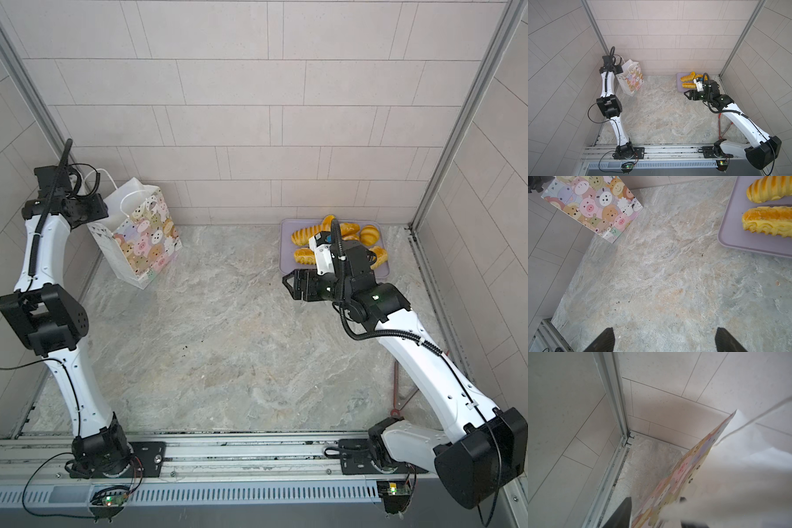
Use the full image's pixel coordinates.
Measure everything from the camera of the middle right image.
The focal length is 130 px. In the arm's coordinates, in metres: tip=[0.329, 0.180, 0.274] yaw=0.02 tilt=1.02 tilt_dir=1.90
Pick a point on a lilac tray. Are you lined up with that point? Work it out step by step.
Lilac tray: at (765, 249)
Spot straight below the gripper: (712, 334)
Gap right in the picture ~ 0.154 m
Gap up in the picture ~ 0.167 m
Picture right, in the arm's axes = (cos(yaw), sin(yaw)) = (cos(0.02), sin(0.02)) = (1.000, 0.020)
Picture up, in the arm's axes = (-sin(yaw), cos(yaw)) = (-0.020, 1.000)
Move = gap right * picture right + gap up * picture up = 0.154 * (1.000, 0.020) + 0.167 * (-0.020, 1.000) = (0.151, 0.170) m
Goal = tip + move = (0.329, 0.180) + (0.151, 0.170) = (0.480, 0.350) m
Distance to move = sqrt(0.151**2 + 0.170**2) = 0.227 m
Lined up (within 0.02 m)? 0.227 >= 0.02, so no
